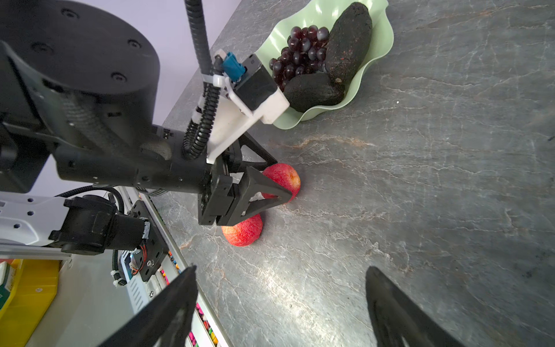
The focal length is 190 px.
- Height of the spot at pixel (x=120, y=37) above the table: 0.23 metres
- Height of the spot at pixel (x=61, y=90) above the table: 0.24 metres
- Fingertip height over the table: 0.15 metres
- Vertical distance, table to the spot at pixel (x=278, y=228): 0.00 metres
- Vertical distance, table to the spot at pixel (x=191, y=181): 0.14 metres
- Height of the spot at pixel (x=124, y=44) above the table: 0.23 metres
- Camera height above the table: 0.25 metres
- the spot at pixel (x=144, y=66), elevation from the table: 0.22 metres
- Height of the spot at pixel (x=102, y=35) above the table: 0.23 metres
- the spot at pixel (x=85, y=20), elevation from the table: 0.24 metres
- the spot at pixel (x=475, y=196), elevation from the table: 0.00 metres
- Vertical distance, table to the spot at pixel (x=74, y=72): 0.24 metres
